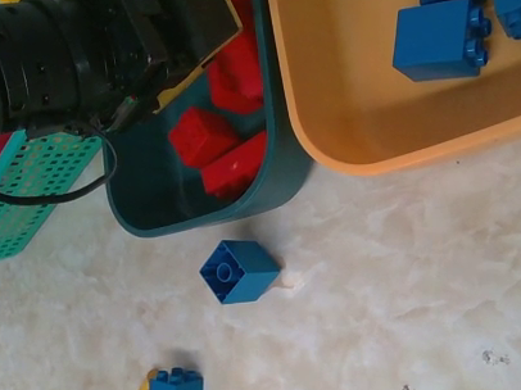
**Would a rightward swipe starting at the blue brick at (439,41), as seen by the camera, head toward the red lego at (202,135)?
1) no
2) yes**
1)

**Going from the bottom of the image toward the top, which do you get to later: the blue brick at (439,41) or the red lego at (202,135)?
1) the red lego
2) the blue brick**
2)

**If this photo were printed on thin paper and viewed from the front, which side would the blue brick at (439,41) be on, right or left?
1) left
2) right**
2)

